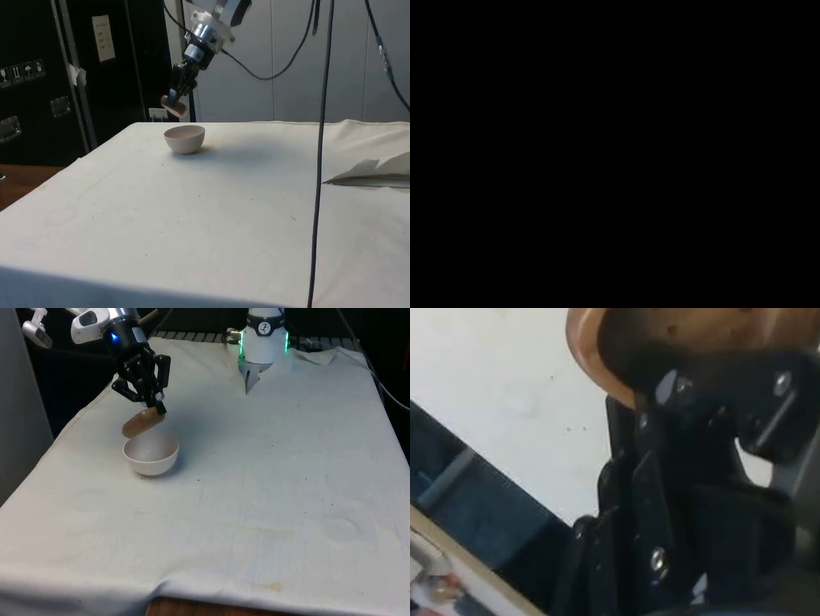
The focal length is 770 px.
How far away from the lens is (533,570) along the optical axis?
1.847 metres

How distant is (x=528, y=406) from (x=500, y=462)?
13.3cm

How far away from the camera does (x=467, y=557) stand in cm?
134.1

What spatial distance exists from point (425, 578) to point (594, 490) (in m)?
0.826

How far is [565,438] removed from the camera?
2.116 ft

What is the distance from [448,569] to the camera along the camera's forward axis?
54.30 inches

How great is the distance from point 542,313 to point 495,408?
169 mm

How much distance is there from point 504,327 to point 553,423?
99mm

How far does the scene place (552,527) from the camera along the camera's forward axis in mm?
1952

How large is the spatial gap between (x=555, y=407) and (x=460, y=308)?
0.106 meters

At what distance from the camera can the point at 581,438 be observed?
631 mm

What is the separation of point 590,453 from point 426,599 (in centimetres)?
95.1

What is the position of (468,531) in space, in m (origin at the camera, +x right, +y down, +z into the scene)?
(-0.619, 0.295, 3.217)

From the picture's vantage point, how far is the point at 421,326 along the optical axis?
0.653 metres

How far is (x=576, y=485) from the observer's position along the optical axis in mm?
697

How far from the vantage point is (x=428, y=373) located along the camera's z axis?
0.714 metres

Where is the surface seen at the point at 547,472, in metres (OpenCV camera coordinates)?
(-0.063, 0.009, 0.715)

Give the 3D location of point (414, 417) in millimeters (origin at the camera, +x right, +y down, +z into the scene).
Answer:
(-431, -96, 1636)
